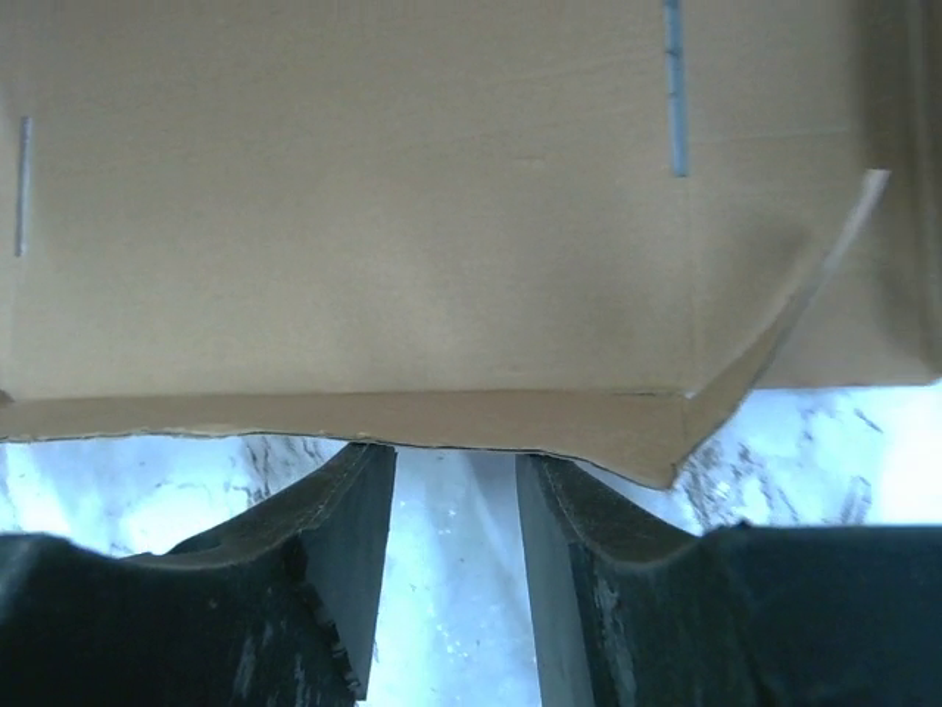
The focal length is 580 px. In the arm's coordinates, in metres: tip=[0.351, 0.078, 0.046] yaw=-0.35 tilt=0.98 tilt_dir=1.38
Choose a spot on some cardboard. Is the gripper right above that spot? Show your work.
Cardboard: pixel (406, 221)
Going straight down, the gripper lands at: (467, 431)
Gap right in the image ~ -0.023 m
Gap up in the image ~ 0.068 m
Image right, in the arm's axes = (cos(yaw), sin(yaw)) = (cos(-0.35), sin(-0.35)) = (0.939, -0.343)
Image up, in the arm's axes = (-sin(yaw), cos(yaw)) = (0.343, 0.939)
Move = gap right * image right + gap up * image up = -0.023 * (0.939, -0.343) + 0.068 * (0.343, 0.939) = (0.002, 0.072) m
Target = tip + move = (0.351, 0.078) + (0.002, 0.072) = (0.353, 0.150) m
Distance to move = sqrt(0.002**2 + 0.072**2) = 0.072 m
Lined up (within 0.02 m)? 0.072 >= 0.02, so no
